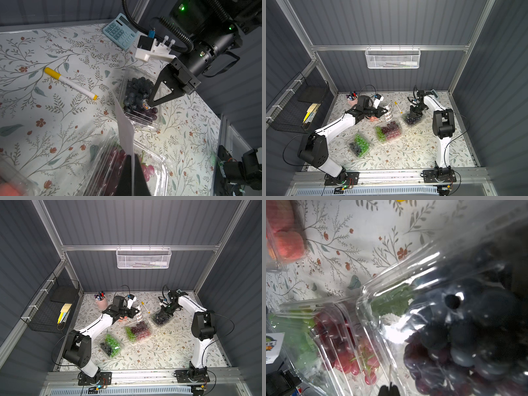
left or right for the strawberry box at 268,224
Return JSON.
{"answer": "left"}
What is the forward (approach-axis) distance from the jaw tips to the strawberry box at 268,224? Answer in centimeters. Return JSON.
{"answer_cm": 18}
